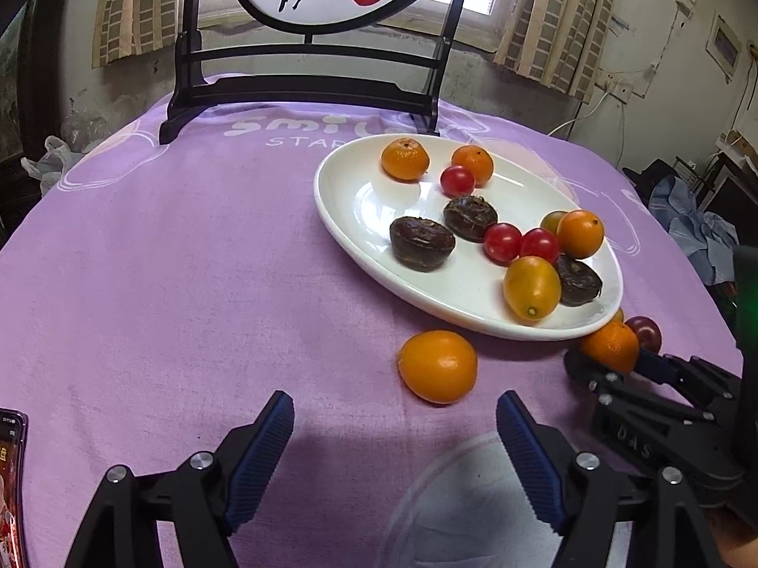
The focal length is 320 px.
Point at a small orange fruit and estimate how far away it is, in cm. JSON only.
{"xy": [437, 359], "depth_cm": 14.4}
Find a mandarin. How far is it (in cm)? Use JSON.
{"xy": [610, 347], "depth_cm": 16.7}
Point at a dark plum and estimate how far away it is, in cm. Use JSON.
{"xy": [644, 333], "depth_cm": 18.4}
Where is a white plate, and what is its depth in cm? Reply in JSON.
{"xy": [357, 215], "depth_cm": 22.9}
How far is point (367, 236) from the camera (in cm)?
21.6
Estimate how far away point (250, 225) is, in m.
0.21
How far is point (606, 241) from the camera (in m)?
0.25
